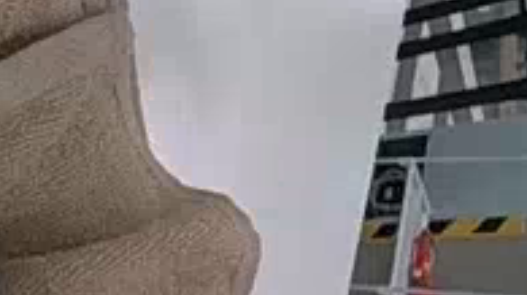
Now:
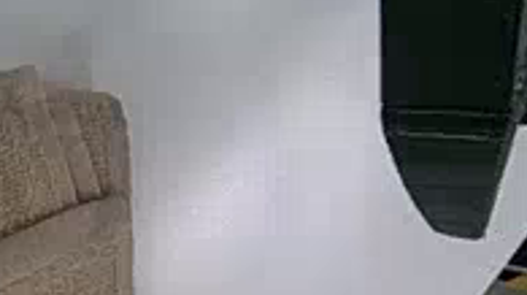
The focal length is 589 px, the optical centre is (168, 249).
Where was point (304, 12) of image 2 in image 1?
out of view
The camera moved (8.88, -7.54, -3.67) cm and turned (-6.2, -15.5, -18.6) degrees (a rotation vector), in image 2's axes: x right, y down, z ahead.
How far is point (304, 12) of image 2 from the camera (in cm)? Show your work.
Same point in image 1: out of view, so can't triangulate
Depth ≈ 31.9 cm
